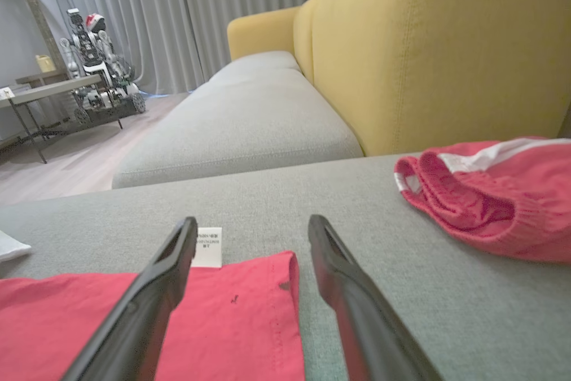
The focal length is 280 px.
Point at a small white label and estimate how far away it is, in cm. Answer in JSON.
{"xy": [209, 247], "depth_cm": 22.4}
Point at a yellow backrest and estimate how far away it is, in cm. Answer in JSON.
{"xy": [442, 57], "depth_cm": 41.0}
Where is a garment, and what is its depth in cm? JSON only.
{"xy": [512, 193], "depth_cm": 17.7}
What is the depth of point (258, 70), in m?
1.367
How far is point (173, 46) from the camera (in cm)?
331.0
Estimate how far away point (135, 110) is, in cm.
272.5
